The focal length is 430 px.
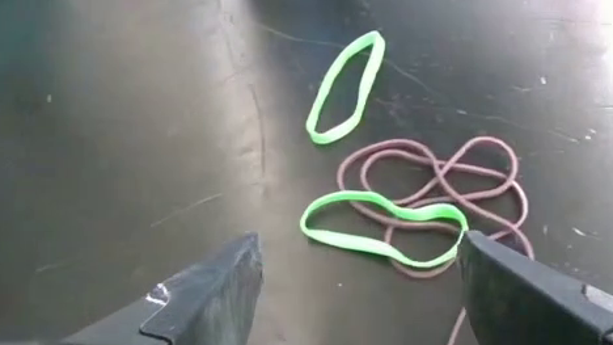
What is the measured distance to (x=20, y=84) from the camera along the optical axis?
285 mm

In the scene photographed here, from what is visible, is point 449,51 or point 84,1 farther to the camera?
point 84,1

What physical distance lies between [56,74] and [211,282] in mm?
267

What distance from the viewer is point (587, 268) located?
173 mm

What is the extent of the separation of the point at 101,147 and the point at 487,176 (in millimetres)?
207

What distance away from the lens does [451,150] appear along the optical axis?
213 mm

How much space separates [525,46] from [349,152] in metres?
0.124

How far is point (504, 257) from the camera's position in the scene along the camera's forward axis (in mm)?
85

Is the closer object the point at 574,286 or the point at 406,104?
the point at 574,286

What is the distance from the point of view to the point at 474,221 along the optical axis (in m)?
0.191

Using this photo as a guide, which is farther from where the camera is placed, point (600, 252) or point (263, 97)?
point (263, 97)

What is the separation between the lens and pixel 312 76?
0.252 metres

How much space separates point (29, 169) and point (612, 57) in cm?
33.0

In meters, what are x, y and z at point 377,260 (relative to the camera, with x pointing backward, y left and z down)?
(-0.189, -0.032, 0.039)

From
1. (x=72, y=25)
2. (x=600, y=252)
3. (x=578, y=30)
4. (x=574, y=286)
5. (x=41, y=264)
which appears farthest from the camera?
(x=72, y=25)

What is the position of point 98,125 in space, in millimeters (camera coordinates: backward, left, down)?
(-256, 120, -27)

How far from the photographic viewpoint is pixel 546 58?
0.235 metres

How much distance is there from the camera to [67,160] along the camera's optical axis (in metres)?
0.245

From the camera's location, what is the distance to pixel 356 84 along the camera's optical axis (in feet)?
0.800

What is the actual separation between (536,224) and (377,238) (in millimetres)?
71

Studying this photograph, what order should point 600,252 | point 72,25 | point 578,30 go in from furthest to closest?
1. point 72,25
2. point 578,30
3. point 600,252

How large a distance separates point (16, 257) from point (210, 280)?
0.189 m

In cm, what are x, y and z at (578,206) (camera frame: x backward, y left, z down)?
(-18.8, -12.4, 1.5)
